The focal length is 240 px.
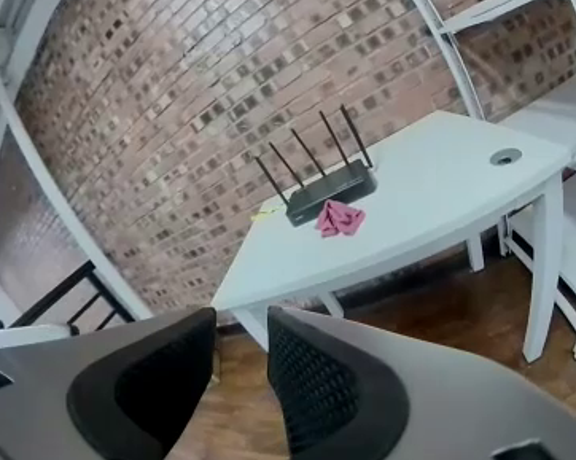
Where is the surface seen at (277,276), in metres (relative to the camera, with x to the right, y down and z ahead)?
(-0.022, 0.105, 0.551)

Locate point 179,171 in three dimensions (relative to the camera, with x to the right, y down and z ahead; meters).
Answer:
(-0.543, -0.288, 1.093)

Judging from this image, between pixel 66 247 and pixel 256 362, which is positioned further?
pixel 66 247

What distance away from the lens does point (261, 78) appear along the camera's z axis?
32.54 inches

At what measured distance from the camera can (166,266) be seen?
147.0 centimetres

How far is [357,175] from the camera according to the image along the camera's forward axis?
2.071 ft

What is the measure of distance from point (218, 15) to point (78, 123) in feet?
3.580

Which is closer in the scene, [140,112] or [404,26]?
[404,26]

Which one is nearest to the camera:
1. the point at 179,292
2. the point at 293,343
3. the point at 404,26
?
the point at 293,343

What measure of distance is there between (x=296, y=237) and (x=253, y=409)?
100.5 centimetres

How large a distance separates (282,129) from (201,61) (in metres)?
0.462

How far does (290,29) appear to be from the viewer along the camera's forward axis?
71.5 cm

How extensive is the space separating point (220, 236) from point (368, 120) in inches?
35.75

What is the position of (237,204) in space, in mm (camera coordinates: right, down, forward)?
(-241, -121, 1138)

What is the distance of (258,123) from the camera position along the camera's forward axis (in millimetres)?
924

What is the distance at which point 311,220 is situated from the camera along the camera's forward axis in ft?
2.213

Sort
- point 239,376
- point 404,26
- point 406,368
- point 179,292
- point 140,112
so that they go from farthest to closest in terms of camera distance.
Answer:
point 179,292
point 239,376
point 140,112
point 404,26
point 406,368

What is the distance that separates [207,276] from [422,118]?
1378 millimetres

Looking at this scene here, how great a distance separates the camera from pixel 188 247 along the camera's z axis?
1342mm

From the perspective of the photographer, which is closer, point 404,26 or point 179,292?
point 404,26

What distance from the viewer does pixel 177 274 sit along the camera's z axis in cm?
148.5

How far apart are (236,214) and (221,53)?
2.441 feet

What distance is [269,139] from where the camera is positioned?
953 millimetres
